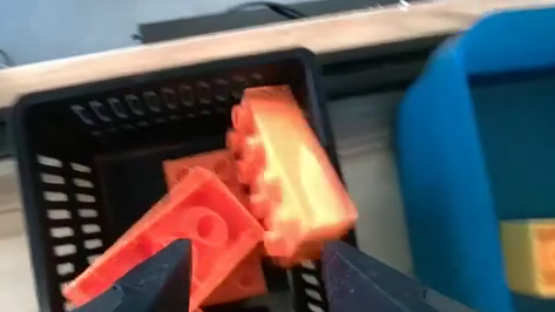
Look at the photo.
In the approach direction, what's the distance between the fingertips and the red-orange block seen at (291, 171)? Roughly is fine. 3cm.
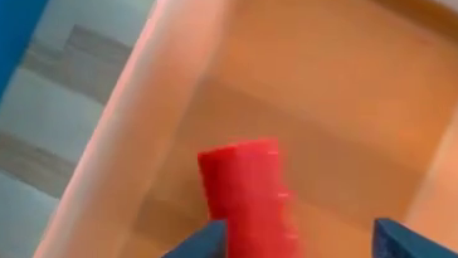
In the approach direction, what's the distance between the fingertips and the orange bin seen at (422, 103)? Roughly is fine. 8cm.
